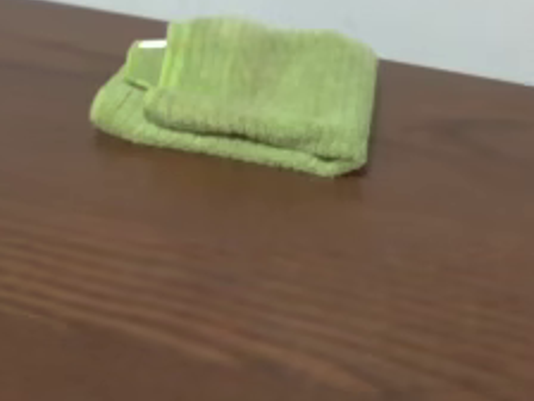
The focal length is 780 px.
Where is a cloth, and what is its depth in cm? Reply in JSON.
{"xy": [253, 91], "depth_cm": 48.2}
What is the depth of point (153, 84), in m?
0.478
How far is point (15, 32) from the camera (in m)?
0.585
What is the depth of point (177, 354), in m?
0.332
